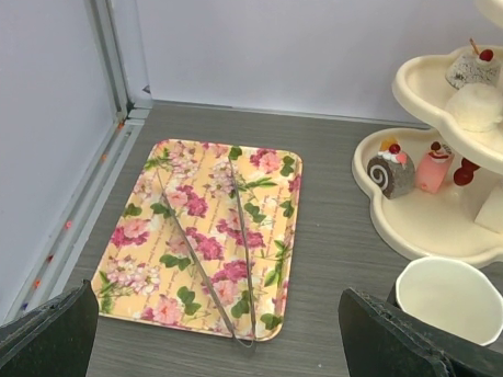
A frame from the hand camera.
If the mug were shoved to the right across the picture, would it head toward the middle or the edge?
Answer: The edge.
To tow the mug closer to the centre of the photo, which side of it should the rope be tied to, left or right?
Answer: Left.
